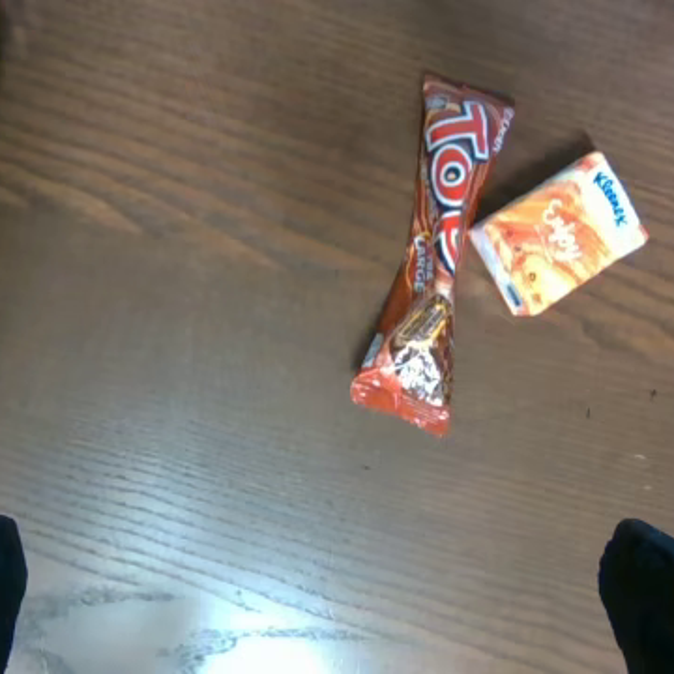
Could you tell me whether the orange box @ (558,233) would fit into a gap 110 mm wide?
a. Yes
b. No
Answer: a.
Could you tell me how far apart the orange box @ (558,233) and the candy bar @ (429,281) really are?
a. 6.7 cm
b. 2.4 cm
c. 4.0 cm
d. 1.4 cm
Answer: a.
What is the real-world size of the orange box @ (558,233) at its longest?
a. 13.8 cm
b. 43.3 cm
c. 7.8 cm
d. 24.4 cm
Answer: c.
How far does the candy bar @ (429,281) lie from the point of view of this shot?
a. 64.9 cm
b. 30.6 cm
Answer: b.
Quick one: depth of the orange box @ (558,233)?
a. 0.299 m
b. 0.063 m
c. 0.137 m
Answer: a.
